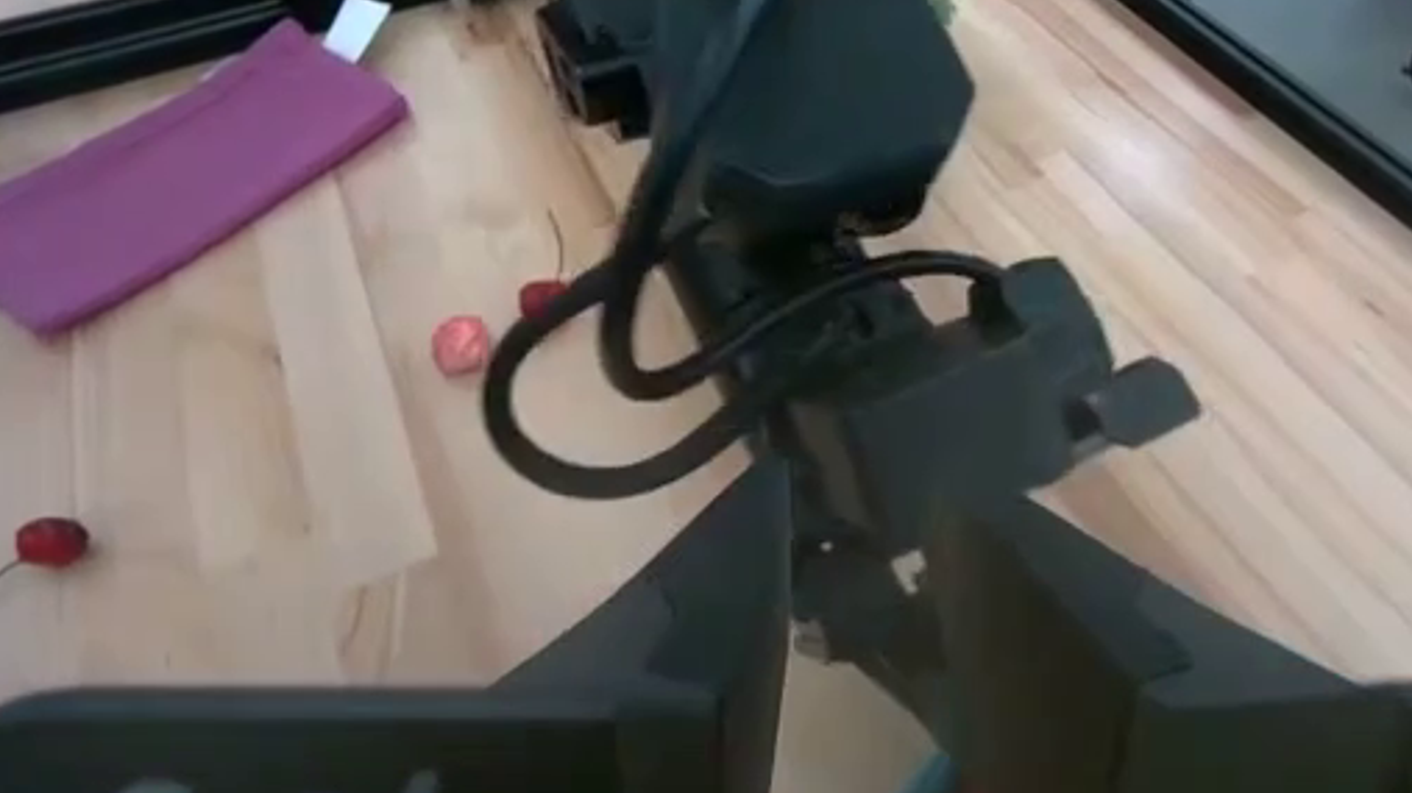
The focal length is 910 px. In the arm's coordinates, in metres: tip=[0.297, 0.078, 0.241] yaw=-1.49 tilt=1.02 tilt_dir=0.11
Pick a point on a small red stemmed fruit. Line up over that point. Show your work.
Small red stemmed fruit: at (48, 538)
Going straight down, the gripper lands: below the picture
Gap right in the picture: about -0.325 m
Gap up in the picture: about 0.106 m
Picture right, in the arm's axes = (cos(yaw), sin(yaw)) = (cos(-1.49), sin(-1.49)) = (0.081, -0.997)
Picture up, in the arm's axes = (-sin(yaw), cos(yaw)) = (0.997, 0.081)
Move = gap right * picture right + gap up * picture up = -0.325 * (0.081, -0.997) + 0.106 * (0.997, 0.081) = (0.079, 0.333) m
New position = tip + move = (0.297, 0.078) + (0.079, 0.333) = (0.376, 0.411) m
Length of the move = sqrt(0.079^2 + 0.333^2) = 0.342 m
Lined up to begin with (within 0.02 m)? 0.342 >= 0.02, so no
